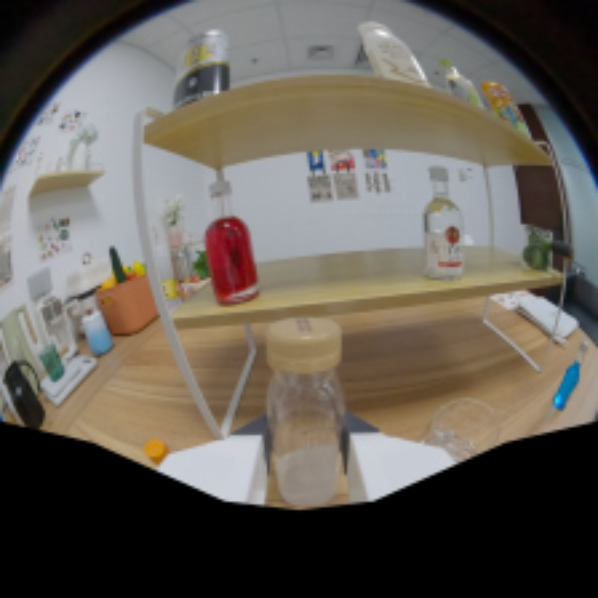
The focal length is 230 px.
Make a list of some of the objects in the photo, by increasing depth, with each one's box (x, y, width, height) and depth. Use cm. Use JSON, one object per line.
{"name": "orange bottle cap", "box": [144, 440, 24, 25], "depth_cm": 11.0}
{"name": "clear glass bowl", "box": [422, 398, 77, 64], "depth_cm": 14.0}
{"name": "clear glass liquor bottle", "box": [424, 166, 41, 114], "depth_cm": 15.3}
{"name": "wooden two-tier shelf", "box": [139, 75, 424, 339], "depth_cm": 15.8}
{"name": "red liquid bottle", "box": [206, 182, 53, 122], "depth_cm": 16.5}
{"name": "orange planter box", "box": [96, 275, 62, 61], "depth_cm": 51.0}

